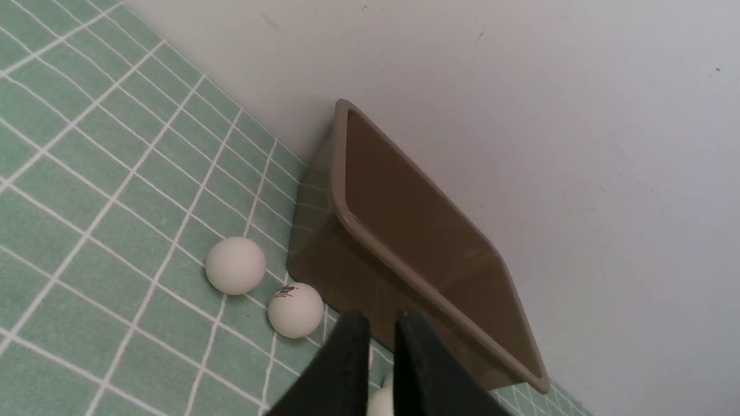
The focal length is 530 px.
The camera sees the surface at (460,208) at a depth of 66 cm.
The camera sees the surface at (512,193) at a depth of 64 cm.
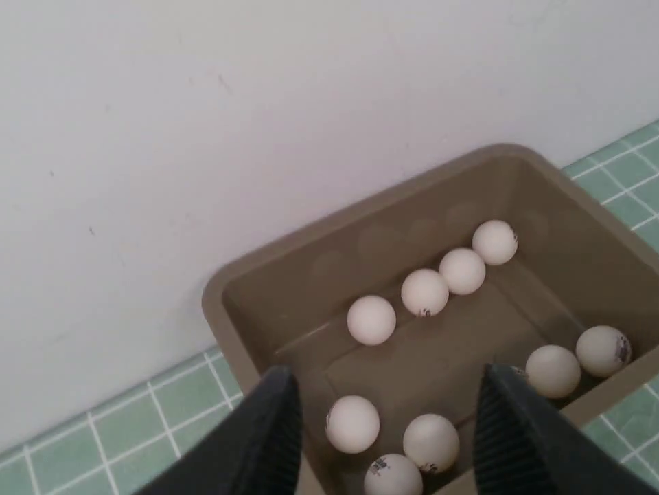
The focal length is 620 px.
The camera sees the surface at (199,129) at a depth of 39 cm.
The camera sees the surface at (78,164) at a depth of 37 cm.
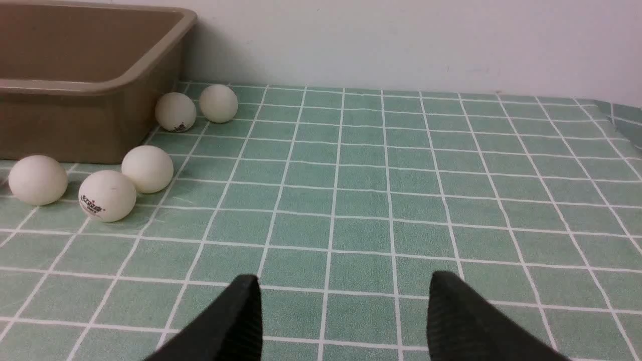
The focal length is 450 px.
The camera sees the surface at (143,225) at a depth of 36 cm.
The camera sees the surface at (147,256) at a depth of 34 cm.
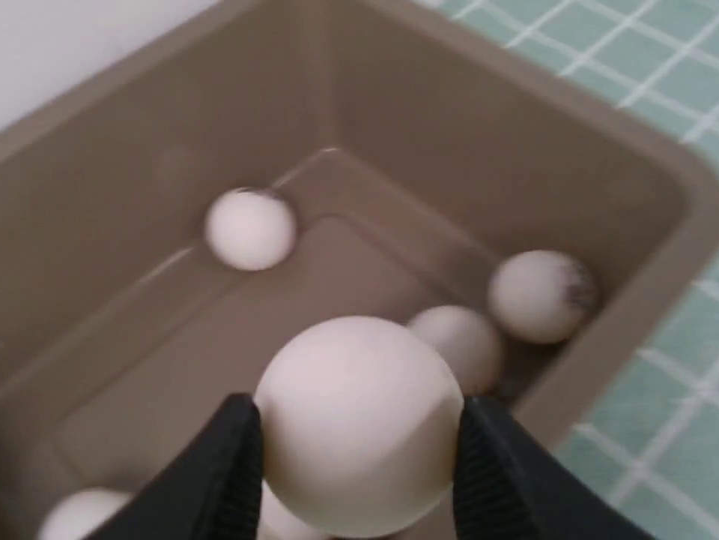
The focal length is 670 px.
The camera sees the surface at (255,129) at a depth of 36 cm.
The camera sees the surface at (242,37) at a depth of 33 cm.
